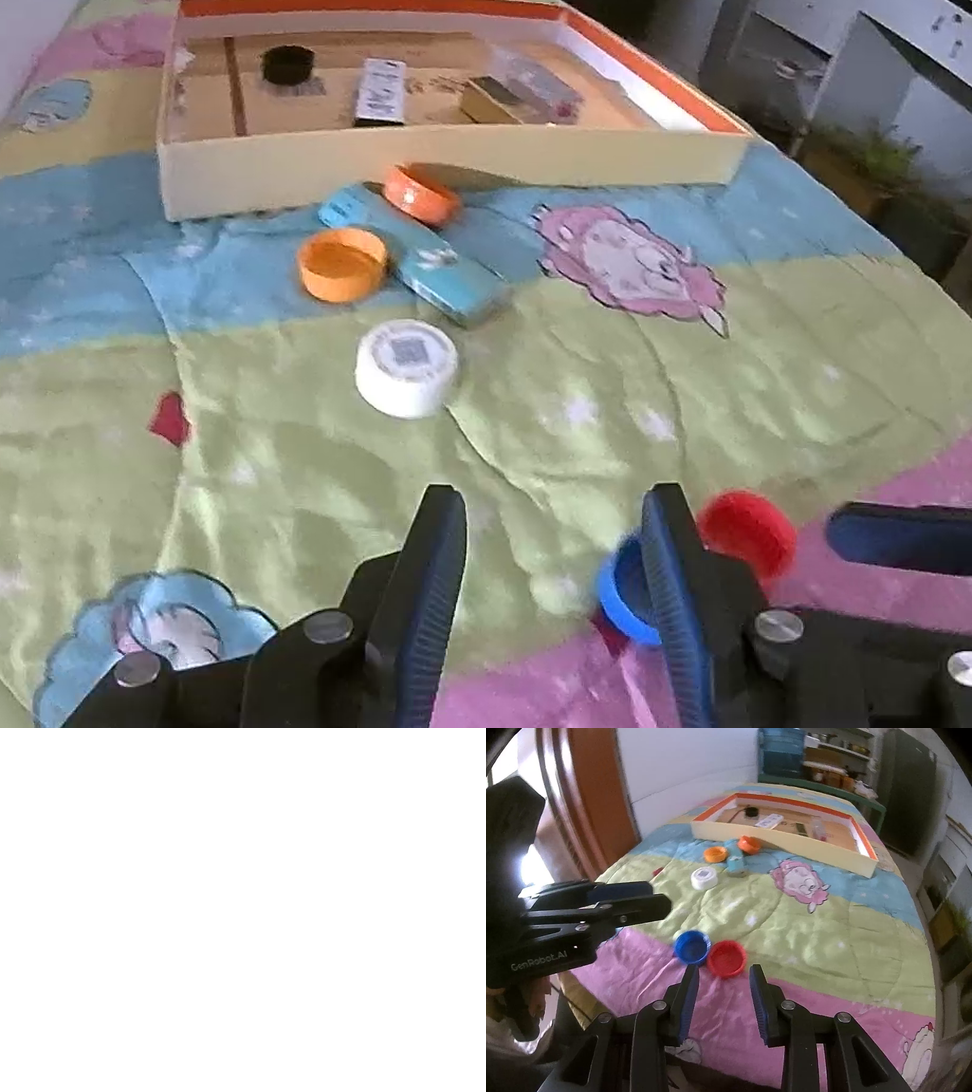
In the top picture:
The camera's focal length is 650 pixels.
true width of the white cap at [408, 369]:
0.030 metres.
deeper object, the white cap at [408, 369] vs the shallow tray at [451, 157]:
The shallow tray.
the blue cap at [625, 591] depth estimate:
0.150 metres.
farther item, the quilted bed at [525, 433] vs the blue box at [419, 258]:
The blue box.
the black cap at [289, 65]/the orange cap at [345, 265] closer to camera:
The orange cap.
